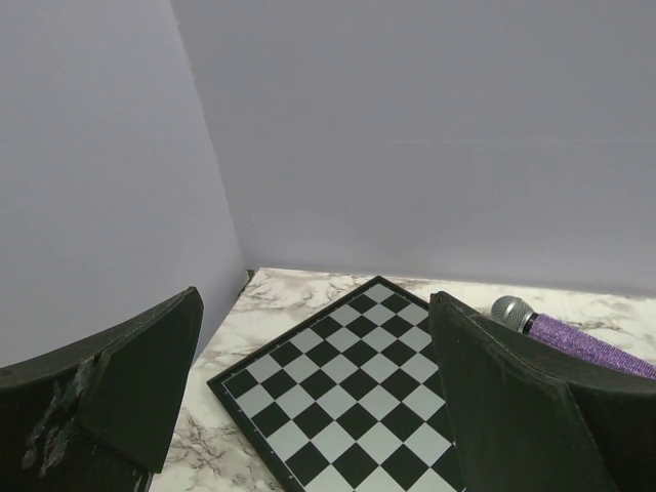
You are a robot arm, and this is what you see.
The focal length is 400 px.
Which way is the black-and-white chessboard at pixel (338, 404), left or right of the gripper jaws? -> Right.
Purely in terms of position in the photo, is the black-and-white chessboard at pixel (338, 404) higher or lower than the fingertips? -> Lower.
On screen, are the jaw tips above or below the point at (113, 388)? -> Above.
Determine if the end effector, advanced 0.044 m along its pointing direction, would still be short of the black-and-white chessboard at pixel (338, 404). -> Yes.
